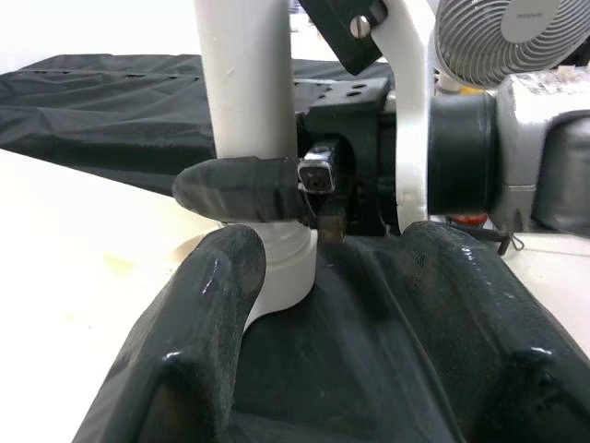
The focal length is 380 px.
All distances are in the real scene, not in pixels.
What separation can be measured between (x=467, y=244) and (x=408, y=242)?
2.5cm

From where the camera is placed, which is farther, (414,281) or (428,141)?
(428,141)

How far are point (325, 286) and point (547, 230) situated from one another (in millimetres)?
110

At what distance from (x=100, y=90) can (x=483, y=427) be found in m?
0.532

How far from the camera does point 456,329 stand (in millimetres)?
67

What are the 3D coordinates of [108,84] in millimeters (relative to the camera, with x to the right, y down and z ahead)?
(-251, -178, 486)

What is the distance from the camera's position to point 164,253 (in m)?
0.197

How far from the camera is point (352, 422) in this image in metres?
0.143

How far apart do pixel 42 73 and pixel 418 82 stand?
593 millimetres

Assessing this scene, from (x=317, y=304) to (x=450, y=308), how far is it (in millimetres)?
126

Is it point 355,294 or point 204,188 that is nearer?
point 204,188

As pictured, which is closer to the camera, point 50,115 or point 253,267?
point 253,267

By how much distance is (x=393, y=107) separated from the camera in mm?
126

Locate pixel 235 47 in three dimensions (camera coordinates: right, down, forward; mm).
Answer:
(-24, -63, 136)

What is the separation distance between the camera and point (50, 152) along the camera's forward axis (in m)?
0.297

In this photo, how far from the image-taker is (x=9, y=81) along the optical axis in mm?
479

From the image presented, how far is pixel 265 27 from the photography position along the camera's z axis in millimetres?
135

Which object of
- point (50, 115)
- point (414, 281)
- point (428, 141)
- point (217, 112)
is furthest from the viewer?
point (50, 115)

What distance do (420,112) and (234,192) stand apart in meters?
0.069

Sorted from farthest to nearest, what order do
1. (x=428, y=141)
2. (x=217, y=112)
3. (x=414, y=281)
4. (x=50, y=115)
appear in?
1. (x=50, y=115)
2. (x=217, y=112)
3. (x=428, y=141)
4. (x=414, y=281)

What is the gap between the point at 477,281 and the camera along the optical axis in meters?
0.065

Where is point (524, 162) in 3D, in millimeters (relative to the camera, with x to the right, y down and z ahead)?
(66, -17, 110)

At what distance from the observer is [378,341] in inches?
6.69
